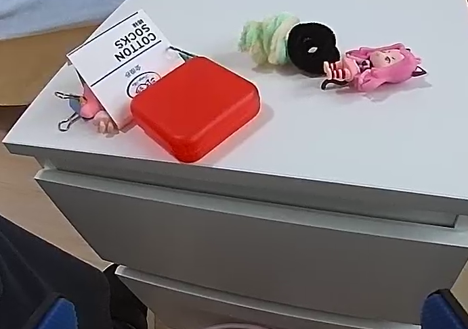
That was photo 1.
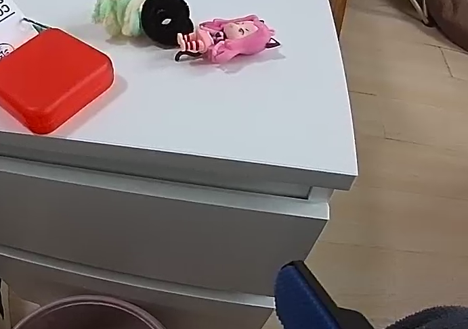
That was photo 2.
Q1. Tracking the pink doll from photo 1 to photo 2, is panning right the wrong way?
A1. yes

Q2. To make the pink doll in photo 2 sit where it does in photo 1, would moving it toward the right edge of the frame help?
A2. yes

